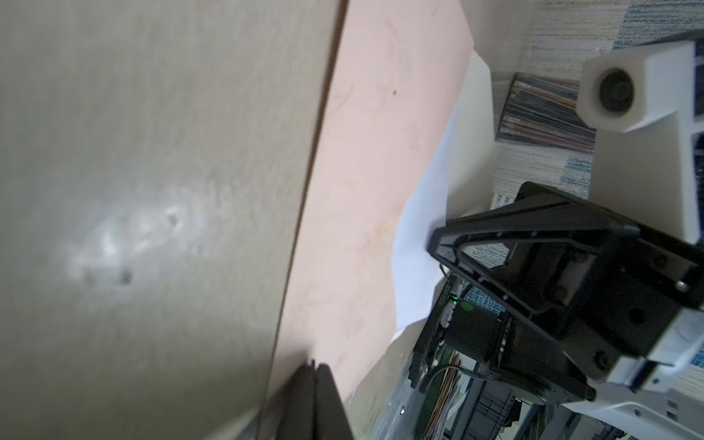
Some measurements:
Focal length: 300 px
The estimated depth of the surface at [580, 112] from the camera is 7 in.
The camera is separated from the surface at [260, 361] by 3 in.
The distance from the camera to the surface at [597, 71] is 6 in.
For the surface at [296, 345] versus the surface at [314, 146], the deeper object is the surface at [296, 345].
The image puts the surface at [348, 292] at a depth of 4 in.
